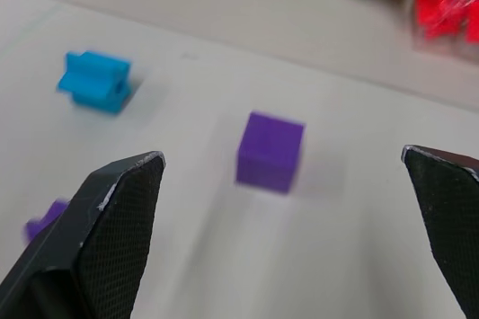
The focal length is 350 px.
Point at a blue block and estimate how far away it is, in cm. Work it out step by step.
Location: (94, 78)
Endpoints: (89, 106), (103, 55)
Span in pixels = √((103 - 89)² + (106 - 55)²) = 53 px
Real span ≈ 3.1 cm
Depth = focal length · real span / span in pixels = 350 · 3.1 / 53 = 20.5 cm
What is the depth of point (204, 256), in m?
0.159
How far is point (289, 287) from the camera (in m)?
0.150
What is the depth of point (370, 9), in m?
0.297
